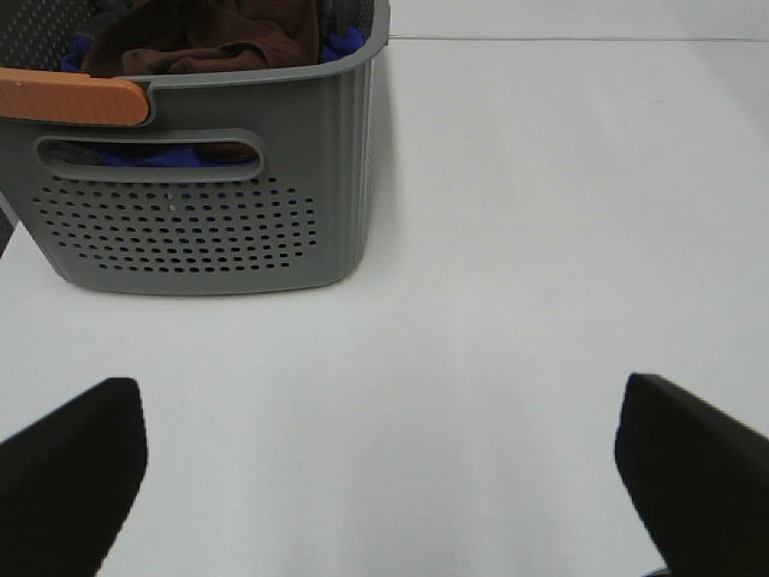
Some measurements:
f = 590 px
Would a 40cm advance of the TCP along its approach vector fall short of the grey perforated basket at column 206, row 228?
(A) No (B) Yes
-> (A) No
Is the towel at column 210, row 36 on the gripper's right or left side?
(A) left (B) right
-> (A) left
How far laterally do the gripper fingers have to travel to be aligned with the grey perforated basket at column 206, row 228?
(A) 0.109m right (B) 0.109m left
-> (B) 0.109m left
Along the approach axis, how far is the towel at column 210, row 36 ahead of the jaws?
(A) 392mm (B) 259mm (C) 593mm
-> (A) 392mm
